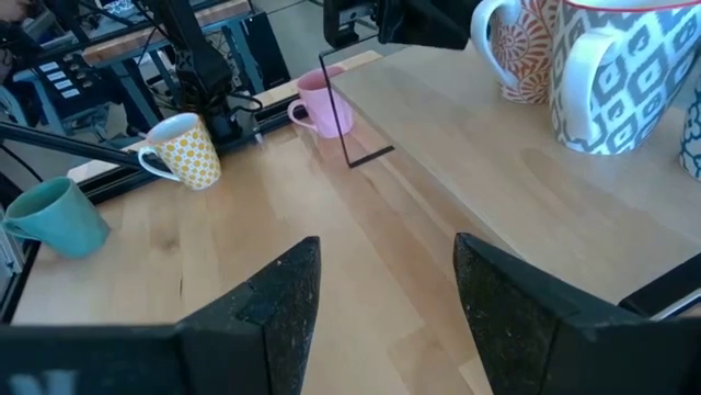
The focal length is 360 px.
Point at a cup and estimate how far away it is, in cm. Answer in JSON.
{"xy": [52, 215], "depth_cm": 48.9}
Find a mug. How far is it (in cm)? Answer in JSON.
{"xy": [179, 140], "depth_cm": 54.3}
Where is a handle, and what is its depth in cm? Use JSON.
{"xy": [480, 36], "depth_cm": 30.2}
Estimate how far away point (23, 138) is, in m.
0.550
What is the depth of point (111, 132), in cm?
226.6
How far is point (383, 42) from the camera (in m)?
0.328
